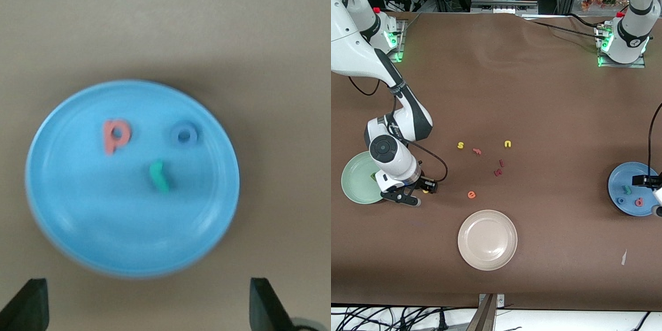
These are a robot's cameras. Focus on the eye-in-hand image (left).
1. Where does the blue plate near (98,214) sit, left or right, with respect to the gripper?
left
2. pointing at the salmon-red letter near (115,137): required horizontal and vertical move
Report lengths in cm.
4.3 to the left and 6.5 up
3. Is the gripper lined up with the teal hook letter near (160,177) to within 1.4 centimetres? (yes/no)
no
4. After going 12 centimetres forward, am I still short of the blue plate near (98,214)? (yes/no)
yes
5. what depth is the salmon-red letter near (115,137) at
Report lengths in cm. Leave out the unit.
32.5
